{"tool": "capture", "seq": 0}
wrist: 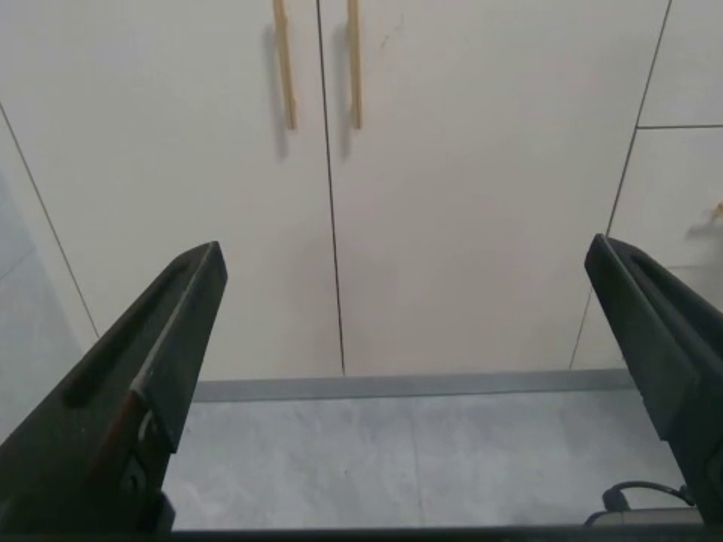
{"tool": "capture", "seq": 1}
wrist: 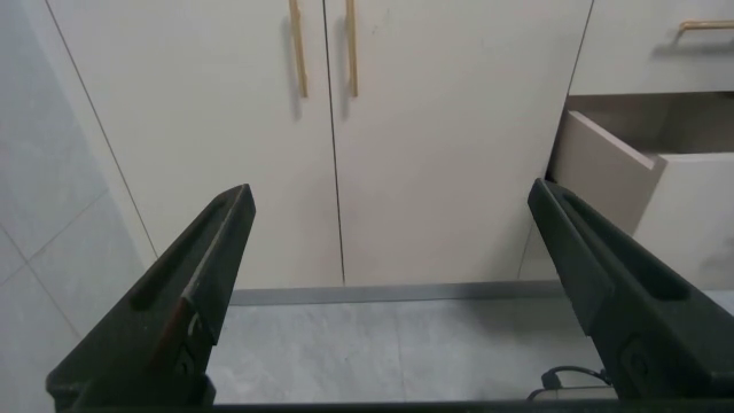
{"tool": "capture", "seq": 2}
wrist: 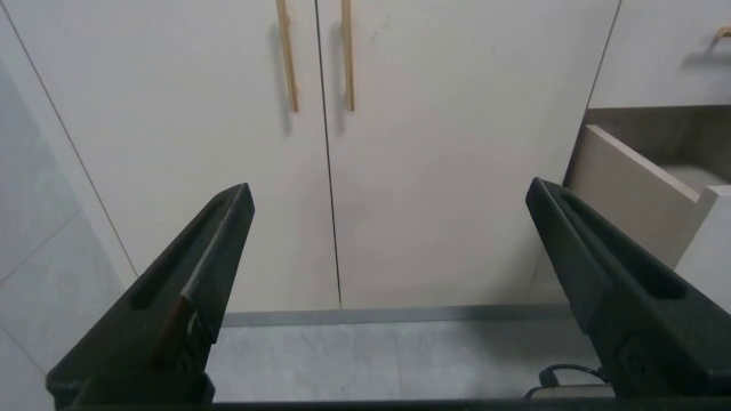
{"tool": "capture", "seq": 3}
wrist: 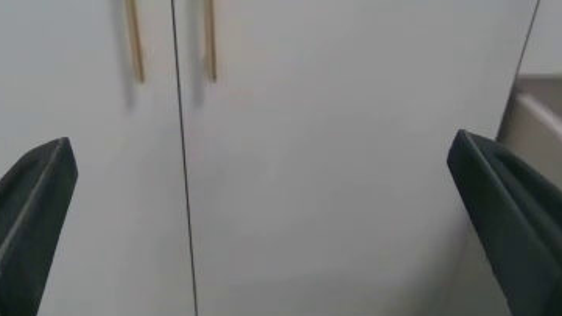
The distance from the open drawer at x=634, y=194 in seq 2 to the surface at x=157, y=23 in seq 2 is 656 mm.
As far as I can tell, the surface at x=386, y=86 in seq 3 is 605 mm from the camera.
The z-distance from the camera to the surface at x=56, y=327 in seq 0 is 757 mm.
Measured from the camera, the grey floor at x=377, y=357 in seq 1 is 835 mm away.
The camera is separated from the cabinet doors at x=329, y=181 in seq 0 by 652 mm.
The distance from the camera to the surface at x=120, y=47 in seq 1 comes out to 562 mm.
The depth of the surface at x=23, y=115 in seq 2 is 532 mm.
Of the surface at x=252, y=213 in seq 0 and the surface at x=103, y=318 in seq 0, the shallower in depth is the surface at x=252, y=213 in seq 0.
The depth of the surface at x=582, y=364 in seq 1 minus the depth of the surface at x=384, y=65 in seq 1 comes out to 228 mm.
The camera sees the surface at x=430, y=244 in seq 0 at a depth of 705 mm.
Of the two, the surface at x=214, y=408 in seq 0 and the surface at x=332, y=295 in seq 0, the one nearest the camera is the surface at x=332, y=295 in seq 0.
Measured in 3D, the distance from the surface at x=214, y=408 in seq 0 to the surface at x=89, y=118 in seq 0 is 559 mm.
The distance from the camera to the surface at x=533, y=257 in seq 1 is 806 mm.
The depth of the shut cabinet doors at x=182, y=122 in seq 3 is 600 mm.
